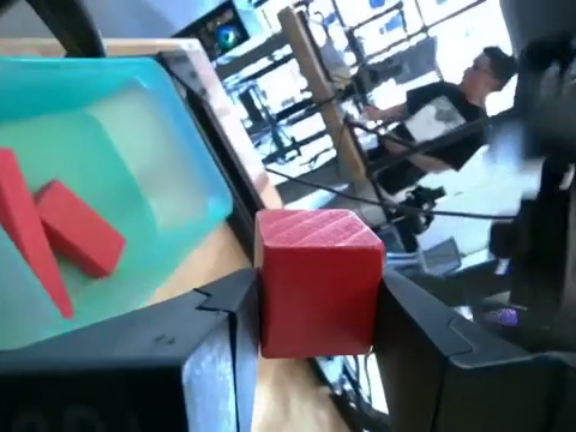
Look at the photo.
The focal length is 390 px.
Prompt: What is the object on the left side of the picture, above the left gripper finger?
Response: It is a teal plastic bin with red blocks in it.

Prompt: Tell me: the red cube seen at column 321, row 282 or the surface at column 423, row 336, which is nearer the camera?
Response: The surface at column 423, row 336.

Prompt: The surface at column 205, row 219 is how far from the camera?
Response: 0.286 m.

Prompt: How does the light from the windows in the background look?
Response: Very bright and overexposed.

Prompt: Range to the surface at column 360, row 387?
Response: 0.525 m.

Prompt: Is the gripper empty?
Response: No, it's holding something.

